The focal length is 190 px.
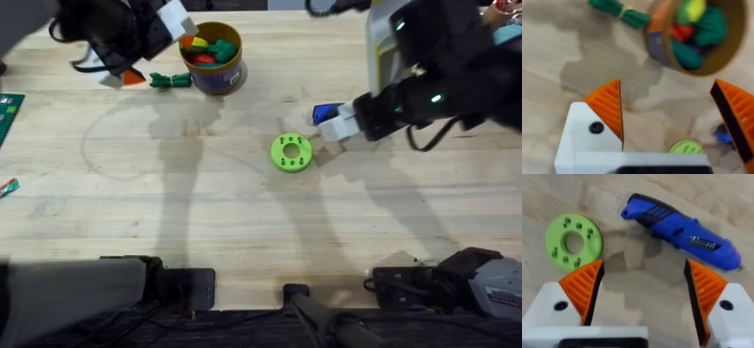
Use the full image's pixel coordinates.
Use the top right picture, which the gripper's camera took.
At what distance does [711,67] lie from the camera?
0.329 m

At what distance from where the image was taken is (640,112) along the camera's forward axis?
0.363 metres

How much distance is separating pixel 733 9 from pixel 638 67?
7.16 inches

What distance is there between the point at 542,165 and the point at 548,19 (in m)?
0.239

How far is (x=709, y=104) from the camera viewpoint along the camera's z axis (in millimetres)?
423

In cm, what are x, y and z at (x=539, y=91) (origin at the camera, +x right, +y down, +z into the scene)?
(-15.5, 0.7, 28.6)

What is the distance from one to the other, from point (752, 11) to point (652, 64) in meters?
0.249

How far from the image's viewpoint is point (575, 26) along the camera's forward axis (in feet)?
0.943

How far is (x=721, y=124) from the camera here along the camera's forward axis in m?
0.449

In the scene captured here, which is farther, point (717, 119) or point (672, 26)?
point (717, 119)

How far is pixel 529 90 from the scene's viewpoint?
0.919ft

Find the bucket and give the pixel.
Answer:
[655, 42]

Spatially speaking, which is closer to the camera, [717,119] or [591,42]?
[591,42]

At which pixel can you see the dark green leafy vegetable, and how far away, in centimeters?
(618, 11), 30.1 centimeters

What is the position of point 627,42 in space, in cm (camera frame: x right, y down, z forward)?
(-1.8, -7.6, 32.6)

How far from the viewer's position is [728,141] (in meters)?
0.464

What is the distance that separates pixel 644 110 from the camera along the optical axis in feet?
1.200

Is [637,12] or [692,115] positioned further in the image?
[692,115]

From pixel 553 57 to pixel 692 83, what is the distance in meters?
0.268
